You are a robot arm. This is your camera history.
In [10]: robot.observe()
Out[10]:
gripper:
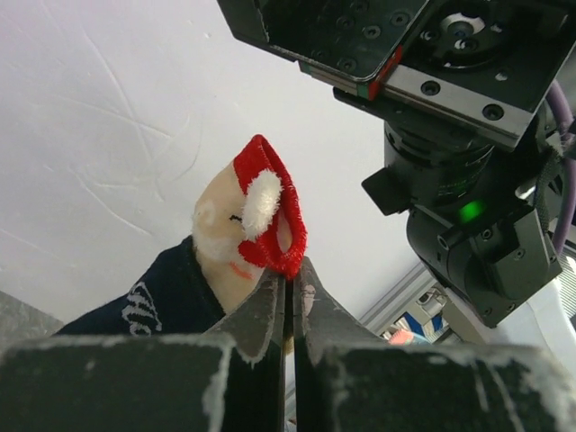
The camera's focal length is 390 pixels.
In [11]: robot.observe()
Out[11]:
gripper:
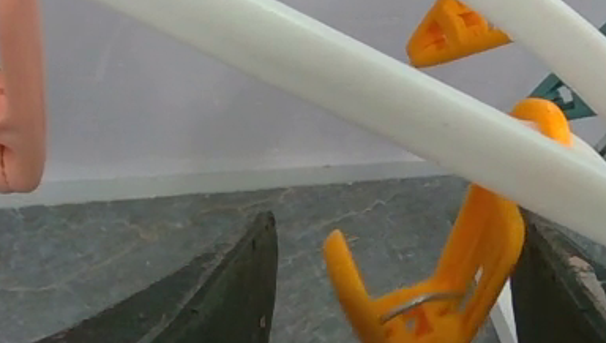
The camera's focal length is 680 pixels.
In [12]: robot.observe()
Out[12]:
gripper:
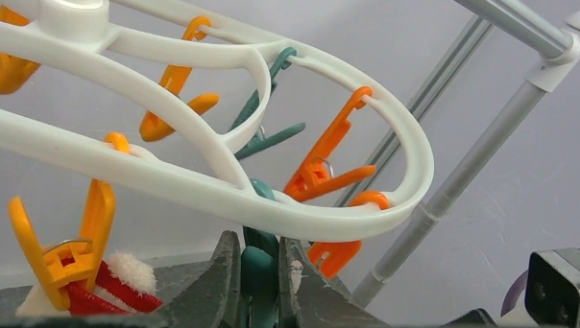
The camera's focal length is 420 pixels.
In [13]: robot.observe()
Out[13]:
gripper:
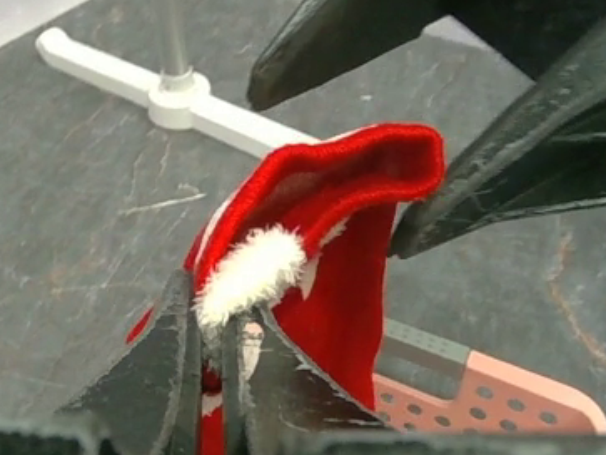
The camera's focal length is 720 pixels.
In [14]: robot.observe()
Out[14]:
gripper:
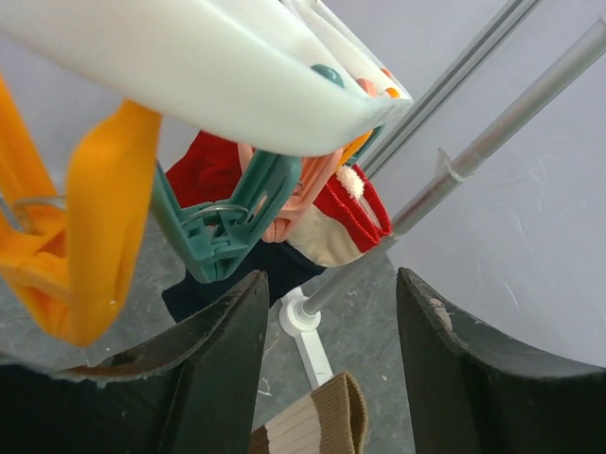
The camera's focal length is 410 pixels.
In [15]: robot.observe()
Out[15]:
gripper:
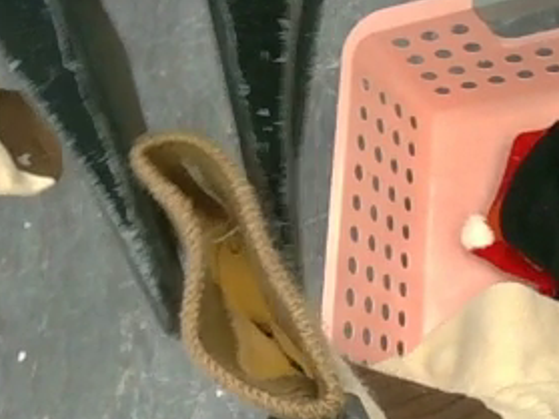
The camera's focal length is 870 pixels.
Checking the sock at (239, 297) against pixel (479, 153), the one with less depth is the sock at (239, 297).
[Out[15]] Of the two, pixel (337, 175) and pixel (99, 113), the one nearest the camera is pixel (99, 113).
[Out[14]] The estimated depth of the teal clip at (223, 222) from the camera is 107 mm.
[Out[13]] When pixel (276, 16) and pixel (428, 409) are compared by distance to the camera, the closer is pixel (428, 409).
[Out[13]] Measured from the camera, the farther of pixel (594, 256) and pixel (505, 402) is pixel (594, 256).
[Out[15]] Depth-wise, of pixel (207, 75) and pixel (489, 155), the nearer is pixel (489, 155).
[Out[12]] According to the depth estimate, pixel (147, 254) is 669 mm from the camera.
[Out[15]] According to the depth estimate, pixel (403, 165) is 439 mm from the camera.
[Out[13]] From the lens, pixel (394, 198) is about 136 mm away.
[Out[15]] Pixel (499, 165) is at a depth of 440 mm.
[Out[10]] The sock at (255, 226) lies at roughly 129 mm from the camera.
